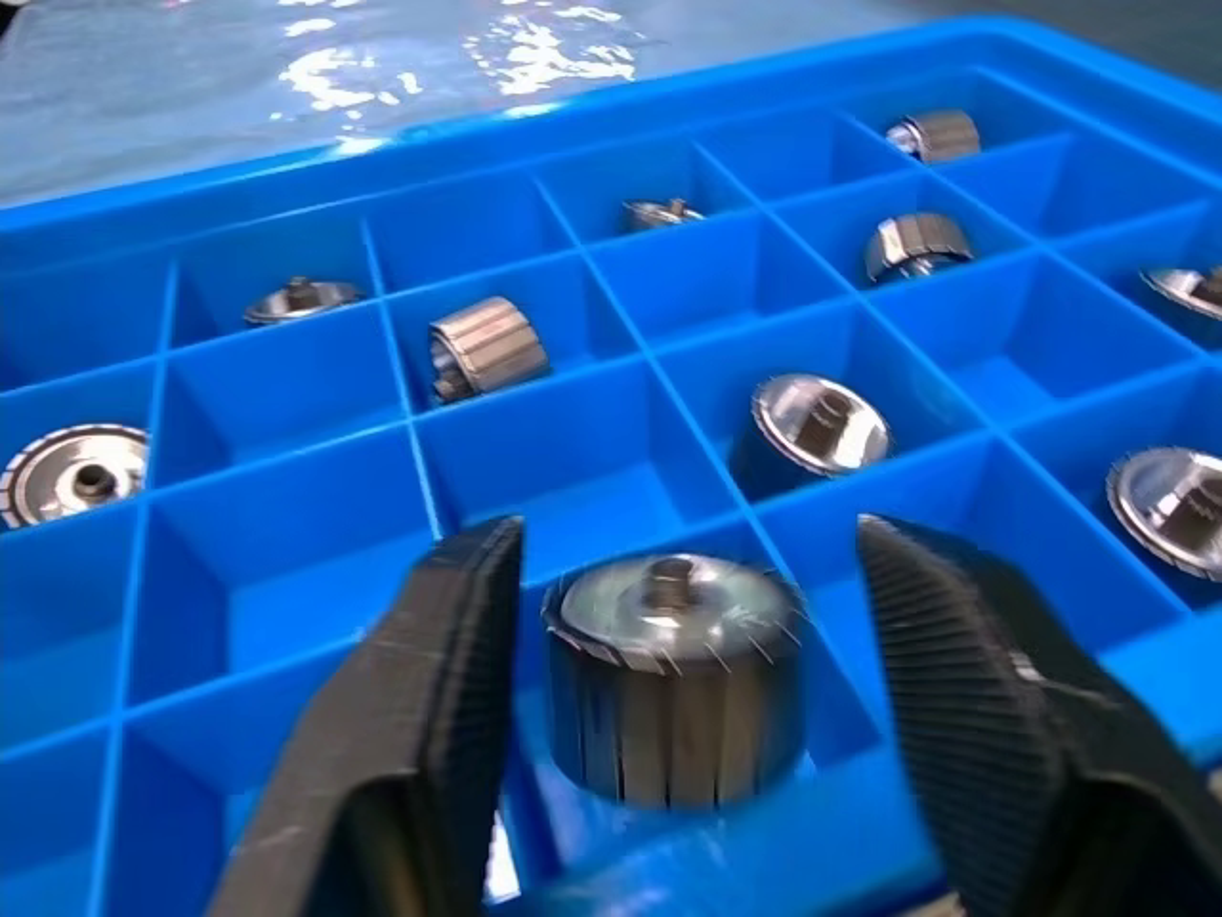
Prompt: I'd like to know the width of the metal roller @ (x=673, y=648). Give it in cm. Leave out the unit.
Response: 3.3

